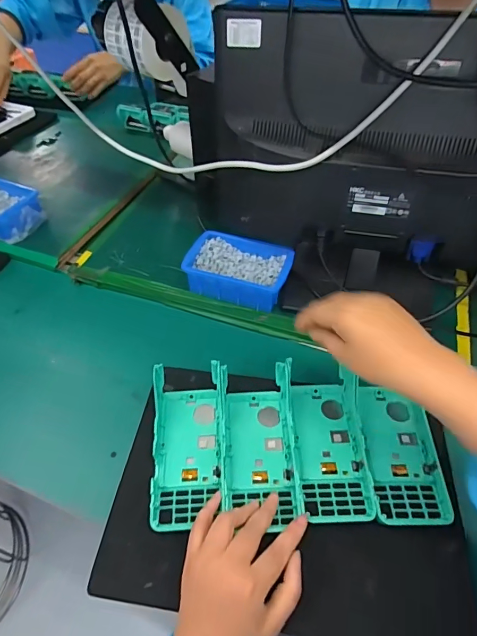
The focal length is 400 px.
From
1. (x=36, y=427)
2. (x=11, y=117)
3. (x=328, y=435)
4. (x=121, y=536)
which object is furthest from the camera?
(x=11, y=117)

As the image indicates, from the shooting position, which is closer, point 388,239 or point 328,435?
point 328,435

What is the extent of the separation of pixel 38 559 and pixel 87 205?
2.974ft

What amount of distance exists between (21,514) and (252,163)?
106.8 cm

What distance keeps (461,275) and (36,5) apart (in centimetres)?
136.0

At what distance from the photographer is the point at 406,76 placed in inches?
16.56

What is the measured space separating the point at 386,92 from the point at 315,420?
379 mm

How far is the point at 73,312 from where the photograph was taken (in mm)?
661

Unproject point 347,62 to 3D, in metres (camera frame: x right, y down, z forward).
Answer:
(0.121, -0.283, 0.435)

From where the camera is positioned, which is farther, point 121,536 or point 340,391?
point 340,391

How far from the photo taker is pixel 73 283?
64.2 centimetres

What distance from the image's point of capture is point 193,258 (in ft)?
1.912

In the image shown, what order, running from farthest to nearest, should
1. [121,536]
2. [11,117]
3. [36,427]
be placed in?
[11,117] > [36,427] > [121,536]

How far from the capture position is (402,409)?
1.536ft

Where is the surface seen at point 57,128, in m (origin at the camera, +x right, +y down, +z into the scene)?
(-0.451, -0.473, 0.977)

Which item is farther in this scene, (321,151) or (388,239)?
(388,239)

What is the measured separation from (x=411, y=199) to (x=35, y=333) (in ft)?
1.941

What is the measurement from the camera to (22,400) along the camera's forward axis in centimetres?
66.8

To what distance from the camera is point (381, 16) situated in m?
0.406

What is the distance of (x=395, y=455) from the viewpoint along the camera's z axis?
439 mm

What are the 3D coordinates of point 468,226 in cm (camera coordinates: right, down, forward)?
(29.7, -11.8, 51.2)

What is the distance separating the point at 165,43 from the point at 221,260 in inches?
12.41

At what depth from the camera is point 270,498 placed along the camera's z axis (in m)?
0.405
